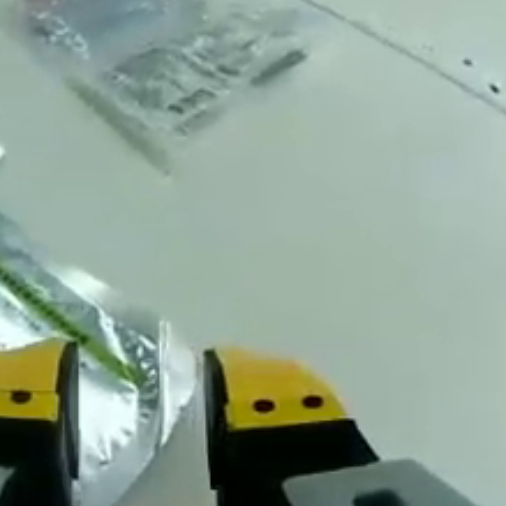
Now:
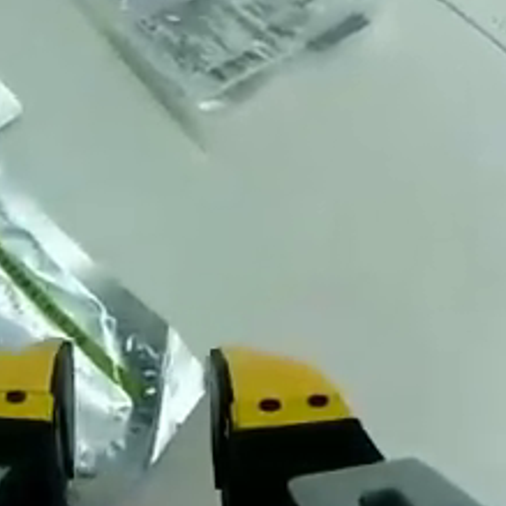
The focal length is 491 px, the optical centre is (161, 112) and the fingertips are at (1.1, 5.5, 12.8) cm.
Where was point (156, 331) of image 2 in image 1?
[151, 324]
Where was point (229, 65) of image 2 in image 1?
[185, 101]
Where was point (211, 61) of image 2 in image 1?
[168, 99]
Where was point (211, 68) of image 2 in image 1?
[169, 104]
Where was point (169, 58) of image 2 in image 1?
[132, 101]
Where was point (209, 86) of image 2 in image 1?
[168, 120]
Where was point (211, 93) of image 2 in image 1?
[171, 126]
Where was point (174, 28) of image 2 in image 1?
[133, 77]
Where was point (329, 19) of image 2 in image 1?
[269, 58]
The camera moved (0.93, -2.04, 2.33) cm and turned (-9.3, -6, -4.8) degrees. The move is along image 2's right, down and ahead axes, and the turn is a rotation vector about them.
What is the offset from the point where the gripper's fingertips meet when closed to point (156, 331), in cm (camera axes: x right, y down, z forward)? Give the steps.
Same point in image 1: (151, 324)
Lens distortion: large, but it has little effect on this depth
Without the rotation = (151, 324) rotated by (9.3, 6, 4.8) degrees = (188, 236)
Shift in y = 236 − 331 = -95 px
Pixels from centre = 236 − 112 = 124 px
Depth = (focal length × move down − pixels from centre × move ahead) ÷ shift = (491 × (-2.04) − 124 × 2.33) ÷ (-95) = (-1001.64 − 288.92) ÷ (-95) = -1290.56 ÷ (-95) = 13.6 cm
Right of the camera ≈ -0.2 cm
Down from the camera ≈ 6.5 cm
Offset = (right, down, depth) − fingertips = (-0.2, 6.5, 13.6) − (1.1, 5.5, 12.8) = (-1.3, 1.0, 0.8) cm
Between the fingers? maybe
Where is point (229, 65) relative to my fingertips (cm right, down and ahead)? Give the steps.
Same point in image 1: (185, 101)
Lens distortion: small
Without the rotation = (185, 101) rotated by (9.3, 6, 4.8) degrees = (242, 24)
Shift in y = 24 − 65 = -41 px
Pixels from centre = 24 − 112 = -88 px
Depth = (focal length × move down − pixels from centre × move ahead) ÷ shift = (491 × (-2.04) − (-88) × 2.33) ÷ (-41) = (-1001.64 − (-205.04)) ÷ (-41) = -796.6 ÷ (-41) = 19.4 cm
Right of the camera = (x − centre x) × depth ÷ focal length = (229 − 161) × 19.4 ÷ 491 = 2.7 cm
Down from the camera = (y − centre y) × depth ÷ focal length = (65 − 112) × 19.4 ÷ 491 = -1.9 cm
Offset = (right, down, depth) − fingertips = (2.7, -1.9, 19.4) − (1.1, 5.5, 12.8) = (1.6, -7.4, 6.6) cm
Between the fingers? no
